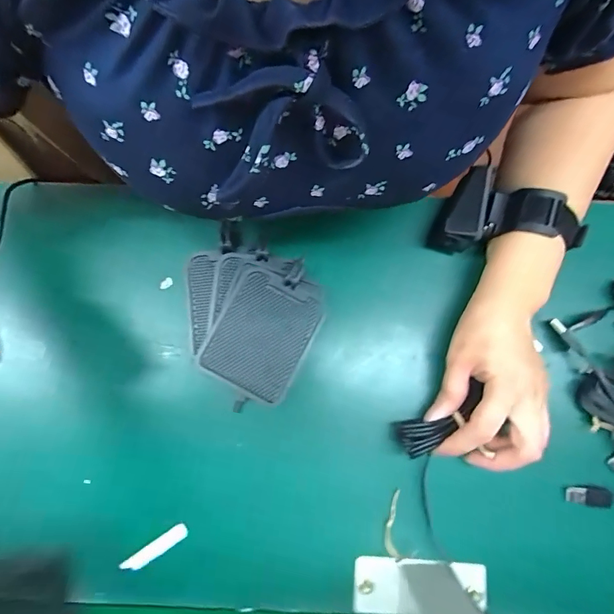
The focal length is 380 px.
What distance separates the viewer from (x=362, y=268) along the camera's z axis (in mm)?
347

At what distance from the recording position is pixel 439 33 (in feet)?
0.55

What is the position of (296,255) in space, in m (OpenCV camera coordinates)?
(-0.009, -0.046, 0.341)

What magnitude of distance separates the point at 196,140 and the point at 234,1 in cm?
6.3

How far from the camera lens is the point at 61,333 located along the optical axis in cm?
34.3

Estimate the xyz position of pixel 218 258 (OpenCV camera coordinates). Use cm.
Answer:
(-7.7, -4.2, 33.6)

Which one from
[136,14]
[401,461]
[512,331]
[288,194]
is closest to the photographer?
[136,14]

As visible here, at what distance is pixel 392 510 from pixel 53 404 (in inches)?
11.80

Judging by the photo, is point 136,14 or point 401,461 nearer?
point 136,14

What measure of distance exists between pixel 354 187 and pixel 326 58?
7.7cm

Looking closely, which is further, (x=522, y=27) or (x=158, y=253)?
(x=158, y=253)

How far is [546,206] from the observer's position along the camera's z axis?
289 mm

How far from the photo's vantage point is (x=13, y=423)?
316 mm

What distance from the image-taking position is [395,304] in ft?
1.11

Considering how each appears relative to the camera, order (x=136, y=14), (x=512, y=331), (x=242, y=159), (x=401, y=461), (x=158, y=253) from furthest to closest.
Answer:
(x=158, y=253)
(x=401, y=461)
(x=512, y=331)
(x=242, y=159)
(x=136, y=14)

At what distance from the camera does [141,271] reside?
0.36 meters

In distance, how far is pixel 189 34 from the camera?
0.536ft

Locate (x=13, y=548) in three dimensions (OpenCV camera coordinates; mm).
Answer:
(-225, 185, 296)

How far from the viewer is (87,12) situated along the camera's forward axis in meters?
0.16

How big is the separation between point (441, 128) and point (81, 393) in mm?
351

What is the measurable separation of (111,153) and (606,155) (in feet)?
1.16

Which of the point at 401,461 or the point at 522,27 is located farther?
the point at 401,461

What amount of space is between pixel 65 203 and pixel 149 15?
0.25 metres
